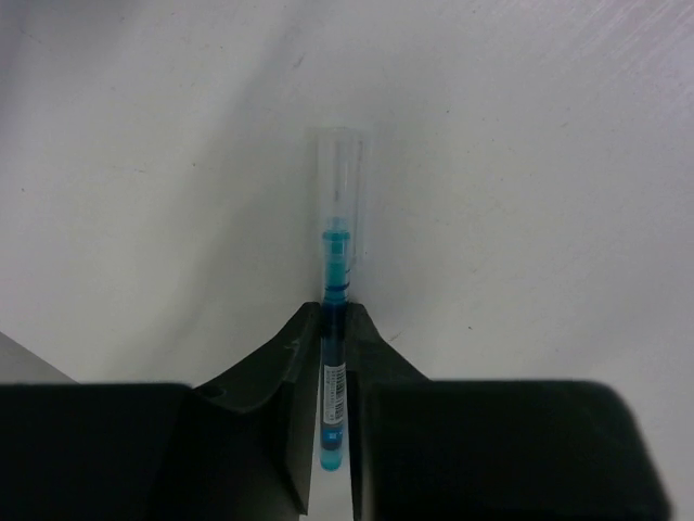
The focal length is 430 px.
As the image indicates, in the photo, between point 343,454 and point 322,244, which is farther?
point 343,454

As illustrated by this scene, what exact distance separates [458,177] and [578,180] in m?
0.03

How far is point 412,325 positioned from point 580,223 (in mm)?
64

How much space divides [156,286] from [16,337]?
0.09 m

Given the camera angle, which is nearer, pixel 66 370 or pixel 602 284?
pixel 602 284

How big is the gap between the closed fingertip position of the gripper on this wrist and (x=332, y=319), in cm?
0.4

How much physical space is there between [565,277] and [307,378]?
88 millimetres

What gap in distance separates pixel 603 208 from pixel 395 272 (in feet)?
0.21

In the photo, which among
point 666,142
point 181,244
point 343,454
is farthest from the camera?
point 343,454

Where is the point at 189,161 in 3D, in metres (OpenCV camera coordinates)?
(-0.053, -0.034, 0.138)

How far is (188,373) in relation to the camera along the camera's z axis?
0.18 metres

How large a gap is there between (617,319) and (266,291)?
0.12m

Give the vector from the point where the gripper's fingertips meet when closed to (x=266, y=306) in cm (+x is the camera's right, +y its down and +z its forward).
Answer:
(-2.6, -0.1, 1.1)

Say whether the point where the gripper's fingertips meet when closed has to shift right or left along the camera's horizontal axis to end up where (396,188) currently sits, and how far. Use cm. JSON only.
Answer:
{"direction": "right", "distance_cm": 2.0}

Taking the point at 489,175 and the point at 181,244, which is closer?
the point at 489,175

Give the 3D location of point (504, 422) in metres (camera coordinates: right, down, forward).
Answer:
(0.012, 0.012, 0.032)

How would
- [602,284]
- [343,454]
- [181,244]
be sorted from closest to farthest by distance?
[602,284]
[181,244]
[343,454]

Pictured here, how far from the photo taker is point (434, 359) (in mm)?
158

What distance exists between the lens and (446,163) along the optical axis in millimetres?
125

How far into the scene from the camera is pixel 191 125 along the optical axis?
13.2cm

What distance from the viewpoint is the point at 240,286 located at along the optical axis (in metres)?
0.16

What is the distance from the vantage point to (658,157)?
0.374 ft

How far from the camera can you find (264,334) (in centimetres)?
16.7

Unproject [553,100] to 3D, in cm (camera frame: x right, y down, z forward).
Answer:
(5.4, -4.4, 11.2)

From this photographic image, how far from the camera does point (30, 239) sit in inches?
6.48

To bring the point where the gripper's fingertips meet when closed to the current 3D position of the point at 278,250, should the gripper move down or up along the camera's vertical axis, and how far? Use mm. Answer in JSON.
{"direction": "up", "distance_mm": 22}

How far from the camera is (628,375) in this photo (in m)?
0.15
